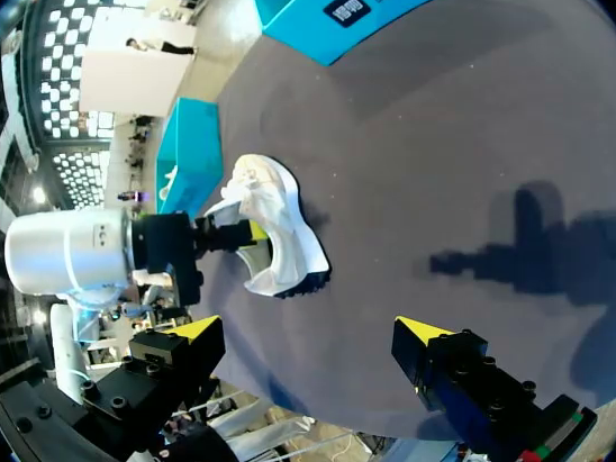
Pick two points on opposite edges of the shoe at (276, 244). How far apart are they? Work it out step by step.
Physical size ≈ 26.1 cm
Edges: (235, 167), (303, 293)
Size in pixels = √((303 − 235)² + (293 − 167)²) = 143 px
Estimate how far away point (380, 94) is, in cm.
28.0
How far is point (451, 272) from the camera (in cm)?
23.5
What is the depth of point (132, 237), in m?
0.212
